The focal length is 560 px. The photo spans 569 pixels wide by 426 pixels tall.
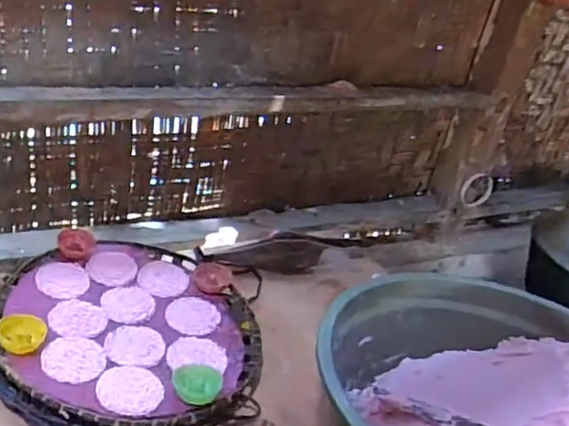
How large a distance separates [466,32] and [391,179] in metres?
0.37

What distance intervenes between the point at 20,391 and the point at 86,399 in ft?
0.27

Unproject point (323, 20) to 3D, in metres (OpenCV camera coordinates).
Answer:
(0.066, -0.385, 1.150)

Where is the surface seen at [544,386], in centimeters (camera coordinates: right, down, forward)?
(25.0, 17.4, 60.7)

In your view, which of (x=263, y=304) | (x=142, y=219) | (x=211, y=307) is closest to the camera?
(x=211, y=307)

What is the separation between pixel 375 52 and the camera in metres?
1.25

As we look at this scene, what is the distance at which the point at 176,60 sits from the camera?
1.00 metres

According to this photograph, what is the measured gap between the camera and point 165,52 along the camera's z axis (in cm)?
98.3

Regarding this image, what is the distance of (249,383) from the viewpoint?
2.432 feet

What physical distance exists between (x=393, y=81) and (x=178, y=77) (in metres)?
0.51

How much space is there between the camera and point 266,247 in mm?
997

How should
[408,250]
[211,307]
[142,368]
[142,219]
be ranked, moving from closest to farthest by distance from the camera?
[142,368]
[211,307]
[142,219]
[408,250]

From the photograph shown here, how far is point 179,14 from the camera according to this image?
3.197 feet

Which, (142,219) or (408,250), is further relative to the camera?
(408,250)

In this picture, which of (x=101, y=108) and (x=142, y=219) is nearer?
(x=101, y=108)

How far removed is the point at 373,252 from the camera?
150.6cm

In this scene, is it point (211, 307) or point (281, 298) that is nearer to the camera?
point (211, 307)

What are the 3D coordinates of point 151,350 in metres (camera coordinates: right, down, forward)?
(-0.183, 0.186, 0.727)

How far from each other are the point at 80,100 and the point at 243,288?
41.6 centimetres

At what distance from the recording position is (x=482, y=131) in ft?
4.35

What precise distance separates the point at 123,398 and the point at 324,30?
83.3 cm

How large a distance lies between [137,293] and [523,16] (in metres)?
0.93

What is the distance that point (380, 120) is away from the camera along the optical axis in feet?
4.32
